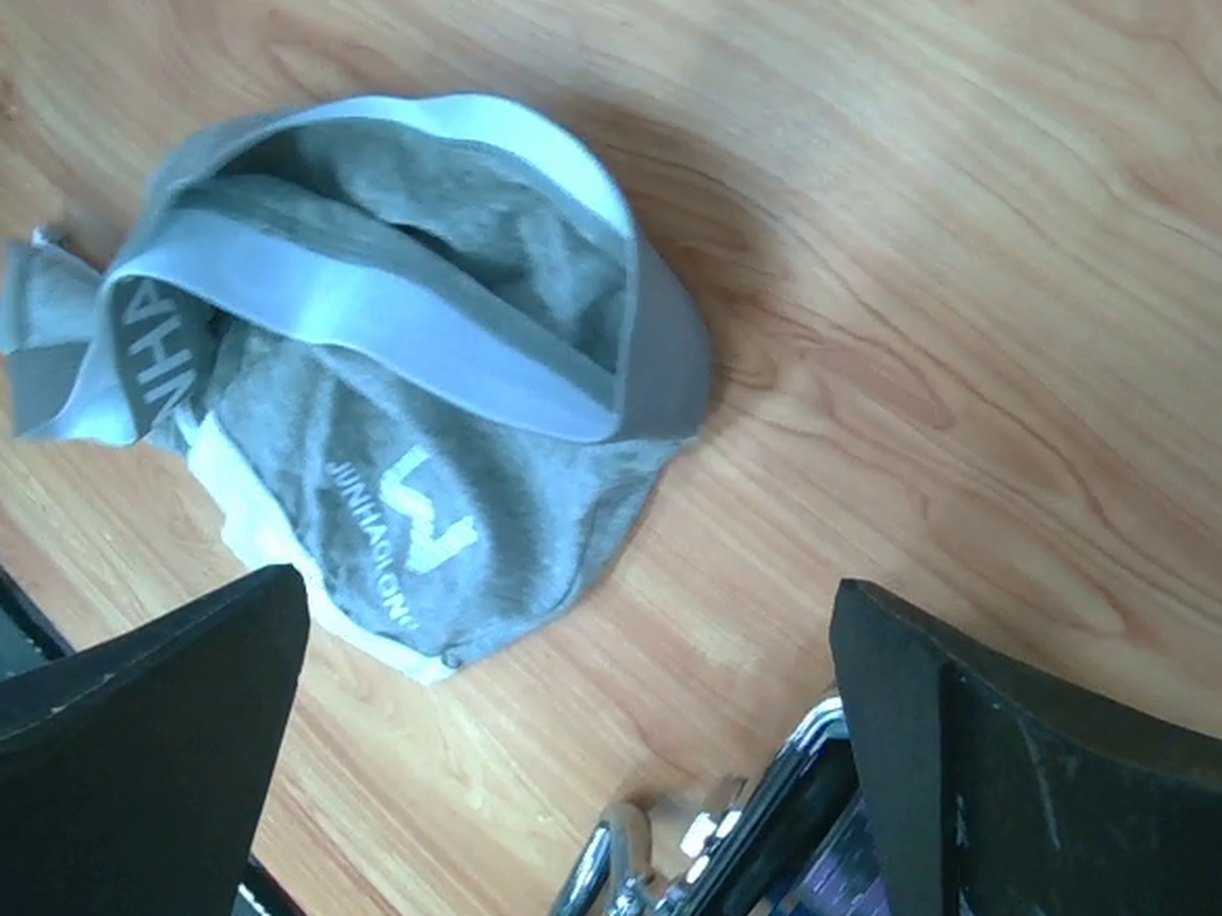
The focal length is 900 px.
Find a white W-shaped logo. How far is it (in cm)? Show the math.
Position in the image: (436, 548)
Endpoints: (390, 470), (451, 557)
Size in the image = √((451 − 390)² + (557 − 470)²) = 106 px
True size ≈ 3.1 cm
Distance from the camera = focal length × true size ÷ size in the image = 900 × 3.1 ÷ 106 = 26.3 cm
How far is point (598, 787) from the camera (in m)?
0.275
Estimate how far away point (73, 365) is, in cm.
30.7
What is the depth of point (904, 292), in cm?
17.5
